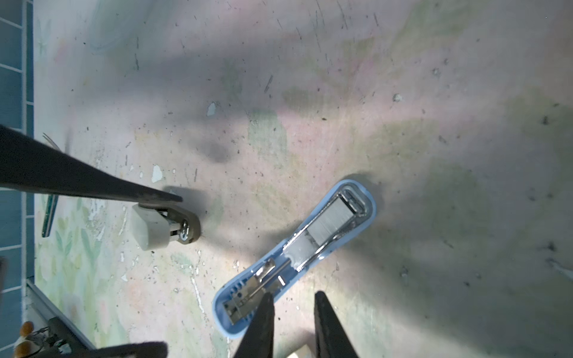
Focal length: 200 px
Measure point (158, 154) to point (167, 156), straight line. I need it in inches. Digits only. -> 0.7
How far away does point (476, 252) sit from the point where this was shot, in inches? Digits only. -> 3.8
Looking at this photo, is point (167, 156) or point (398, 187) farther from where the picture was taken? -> point (167, 156)
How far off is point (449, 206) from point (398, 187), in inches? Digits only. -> 0.9
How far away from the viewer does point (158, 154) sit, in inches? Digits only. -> 8.6
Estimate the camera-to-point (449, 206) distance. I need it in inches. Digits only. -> 4.0
